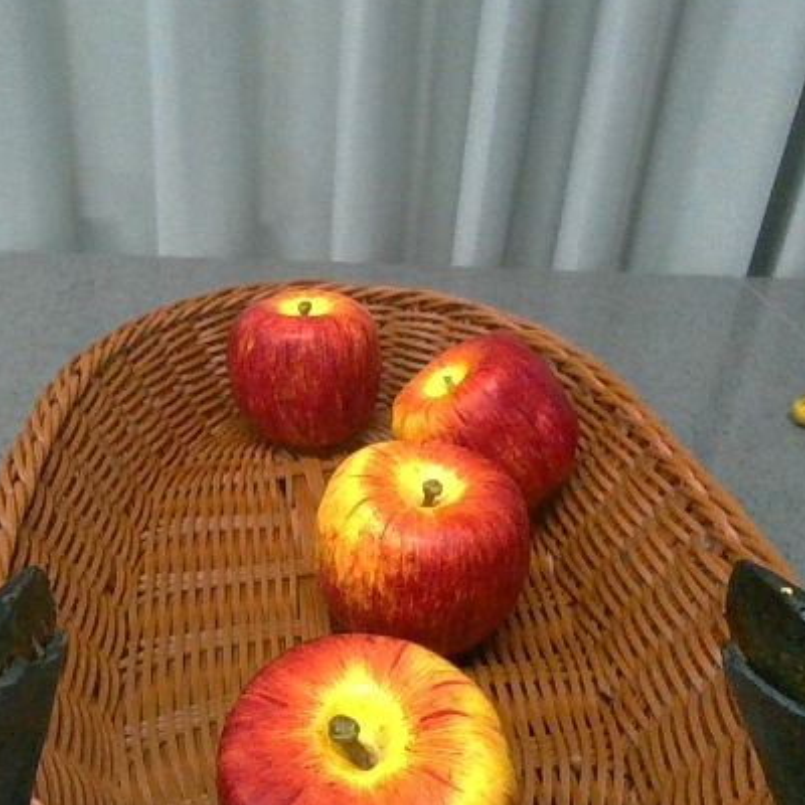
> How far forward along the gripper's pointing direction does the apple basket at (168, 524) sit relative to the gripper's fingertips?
18.8 centimeters.
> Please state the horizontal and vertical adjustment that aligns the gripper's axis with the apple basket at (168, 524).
Left: 6.5 centimeters and down: 14.1 centimeters.
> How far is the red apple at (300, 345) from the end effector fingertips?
24.4 centimeters.
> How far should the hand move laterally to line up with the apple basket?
Left: 6.5 centimeters.
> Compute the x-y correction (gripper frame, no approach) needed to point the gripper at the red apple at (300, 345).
Left: 0.9 centimeters and down: 7.8 centimeters.
